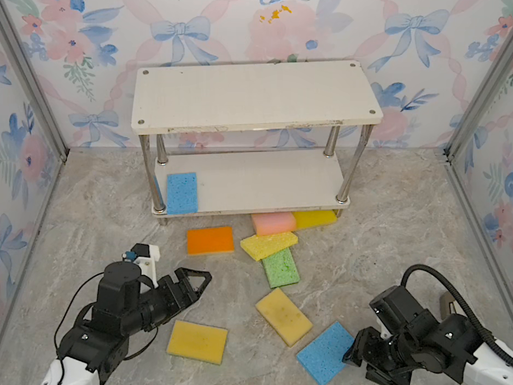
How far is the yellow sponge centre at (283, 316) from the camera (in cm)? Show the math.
Edge pixels: (263, 296), (303, 336)
Real size ≈ 12.1 cm
Size in the image = √((303 - 263)² + (336 - 296)²) = 57 px
Focal length ≈ 410 px
Distance = focal length · real size / size in the image = 410 · 12.1 / 57 = 87.0 cm
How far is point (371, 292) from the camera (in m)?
0.950
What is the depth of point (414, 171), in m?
1.182
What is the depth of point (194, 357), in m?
0.851
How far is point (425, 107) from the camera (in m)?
1.151
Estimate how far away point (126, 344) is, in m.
0.615
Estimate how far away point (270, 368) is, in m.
0.840
